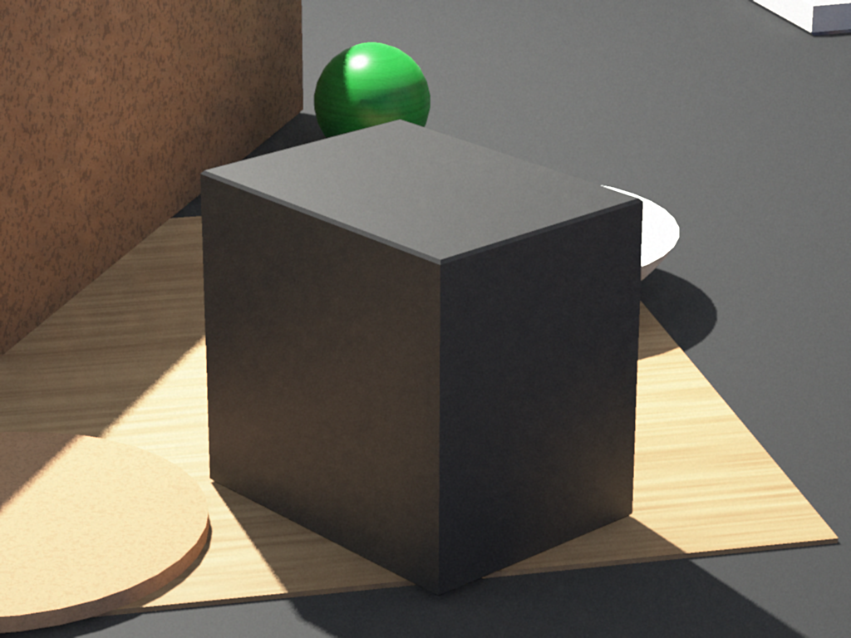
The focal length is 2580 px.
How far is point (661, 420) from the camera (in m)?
0.675
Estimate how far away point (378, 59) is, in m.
0.865
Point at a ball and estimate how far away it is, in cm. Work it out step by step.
Pixel: (370, 90)
Edge pixels: (314, 94), (425, 81)
Span in pixels = sqrt((425 - 314)^2 + (94 - 81)^2) = 112 px
True span ≈ 3.8 cm
Distance = focal length * true span / span in pixels = 2580 * 3.8 / 112 = 87.5 cm
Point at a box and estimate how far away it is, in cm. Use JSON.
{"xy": [422, 348], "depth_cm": 56.3}
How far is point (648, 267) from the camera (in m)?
0.731
